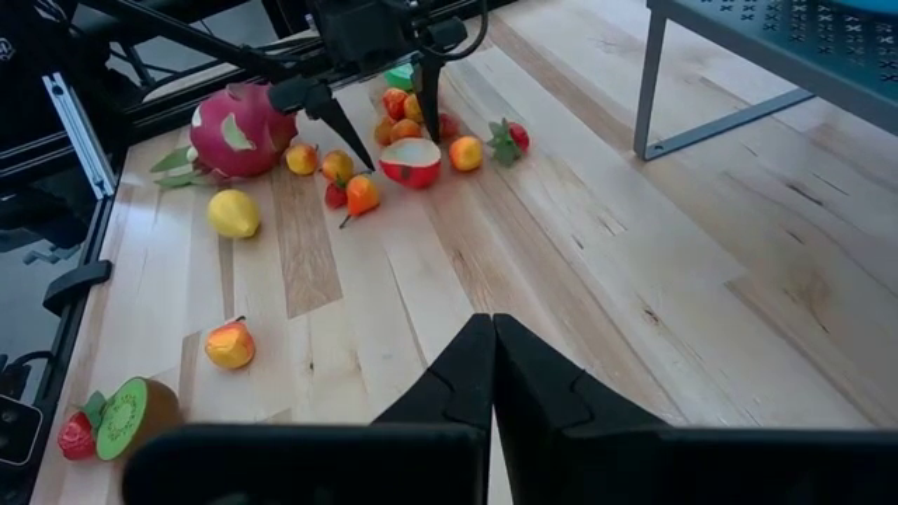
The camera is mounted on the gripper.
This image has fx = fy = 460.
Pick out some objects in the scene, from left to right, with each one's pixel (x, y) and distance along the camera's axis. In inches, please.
red strawberry: [76, 441]; 11.5 in
halved green kiwi: [141, 408]; 11.1 in
yellow lemon: [230, 212]; 16.0 in
orange-yellow toy fruit: [230, 345]; 12.5 in
orange-yellow toy fruit: [300, 159]; 18.2 in
red strawberry: [336, 192]; 16.6 in
orange-yellow toy fruit: [465, 153]; 16.1 in
red strawberry: [518, 133]; 16.4 in
gray perforated metal stand: [848, 59]; 8.1 in

